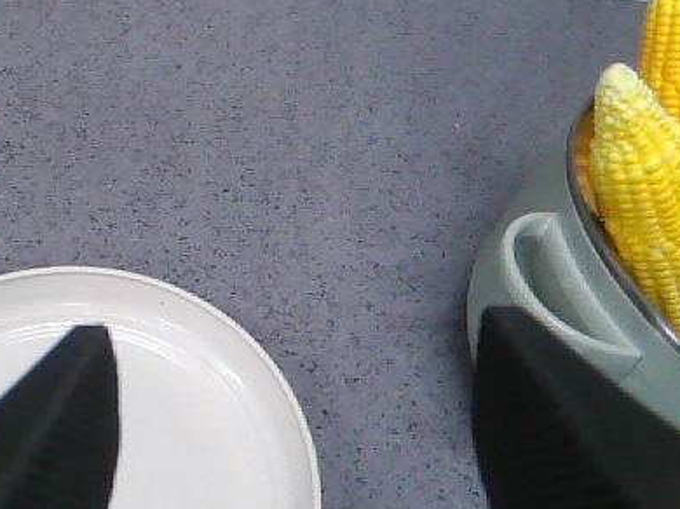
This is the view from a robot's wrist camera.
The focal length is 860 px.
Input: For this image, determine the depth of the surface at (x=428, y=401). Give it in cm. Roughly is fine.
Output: Depth: 44 cm.
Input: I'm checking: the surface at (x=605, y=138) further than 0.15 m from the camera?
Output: Yes.
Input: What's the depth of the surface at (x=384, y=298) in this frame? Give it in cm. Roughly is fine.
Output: Depth: 48 cm.
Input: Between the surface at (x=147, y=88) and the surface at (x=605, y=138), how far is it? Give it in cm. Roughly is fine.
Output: I get 31 cm.
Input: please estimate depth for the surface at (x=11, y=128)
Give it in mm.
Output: 484 mm.
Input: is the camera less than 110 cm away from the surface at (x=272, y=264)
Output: Yes.
